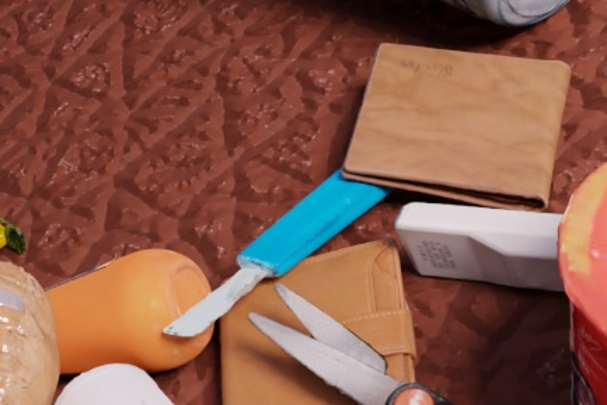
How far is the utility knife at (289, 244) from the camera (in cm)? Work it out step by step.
Edges: (165, 334), (362, 182)
Physical span across the line of sight ~ 13.6 cm
Span in the image = sqrt((362 - 165)**2 + (334 - 182)**2) = 249 px
Focal length ~ 1290 px
Distance from the camera = focal length * physical span / span in the image = 1290 * 13.6 / 249 = 70.5 cm
